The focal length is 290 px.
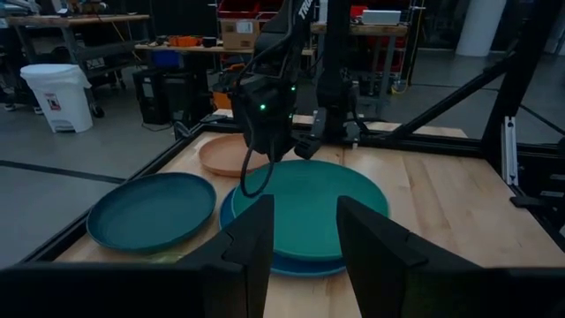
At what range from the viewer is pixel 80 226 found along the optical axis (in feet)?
1.489

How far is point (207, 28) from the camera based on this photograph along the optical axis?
3900 millimetres

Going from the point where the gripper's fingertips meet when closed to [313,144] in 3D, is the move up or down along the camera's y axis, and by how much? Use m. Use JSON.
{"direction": "up", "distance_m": 0.053}

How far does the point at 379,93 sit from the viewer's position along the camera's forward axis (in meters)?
3.667

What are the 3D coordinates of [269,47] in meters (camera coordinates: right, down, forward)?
(-0.024, -0.188, 0.468)

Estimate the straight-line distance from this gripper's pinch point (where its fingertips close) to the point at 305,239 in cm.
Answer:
34.6

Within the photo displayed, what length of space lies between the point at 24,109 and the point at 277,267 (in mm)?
4855

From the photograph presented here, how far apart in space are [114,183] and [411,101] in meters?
3.731

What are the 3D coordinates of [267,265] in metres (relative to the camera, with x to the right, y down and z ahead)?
(-0.005, 0.032, 0.088)

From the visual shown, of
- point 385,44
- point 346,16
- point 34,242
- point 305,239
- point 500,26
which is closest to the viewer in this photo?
point 305,239

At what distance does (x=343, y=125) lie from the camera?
73.9 centimetres

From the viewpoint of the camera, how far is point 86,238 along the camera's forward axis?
44.7cm

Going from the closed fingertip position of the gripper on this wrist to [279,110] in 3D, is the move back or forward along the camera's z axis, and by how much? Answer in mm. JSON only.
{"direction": "forward", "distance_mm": 389}

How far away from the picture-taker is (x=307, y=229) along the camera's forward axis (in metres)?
0.454

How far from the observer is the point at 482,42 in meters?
5.151

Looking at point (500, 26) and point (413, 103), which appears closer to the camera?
point (413, 103)

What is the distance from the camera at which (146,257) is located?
410 mm

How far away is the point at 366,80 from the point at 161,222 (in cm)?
374.6

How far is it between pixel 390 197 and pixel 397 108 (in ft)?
11.373

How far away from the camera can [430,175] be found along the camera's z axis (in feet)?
2.097

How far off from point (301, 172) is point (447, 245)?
273 mm

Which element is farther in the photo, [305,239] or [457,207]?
[457,207]

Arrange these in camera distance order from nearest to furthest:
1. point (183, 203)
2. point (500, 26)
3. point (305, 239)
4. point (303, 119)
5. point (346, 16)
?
point (305, 239) → point (183, 203) → point (346, 16) → point (303, 119) → point (500, 26)

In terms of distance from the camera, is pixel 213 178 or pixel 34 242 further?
pixel 34 242

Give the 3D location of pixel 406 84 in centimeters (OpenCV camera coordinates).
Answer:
(197.7, -125.5, 460.7)

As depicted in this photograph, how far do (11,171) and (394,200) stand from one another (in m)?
3.053

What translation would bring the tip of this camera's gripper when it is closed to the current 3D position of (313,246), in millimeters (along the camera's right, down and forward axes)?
(33, 106, 312)
